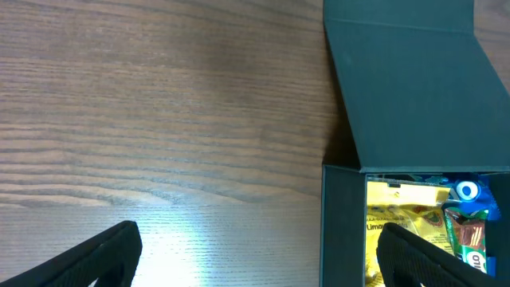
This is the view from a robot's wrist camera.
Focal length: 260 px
**From where this photo was taken, how far away is the green packet at (464, 226)? I need it in centimetres.**
23.7cm

**gripper-frame offset to the lid at (425, 96)? I need it in centimetres.**
17.2cm to the right / 0.1cm up / 18.5cm forward

**My fingers vs the green packet at (464, 226): how far apart, left to right? I need it in centimetres.**
19.3cm to the right

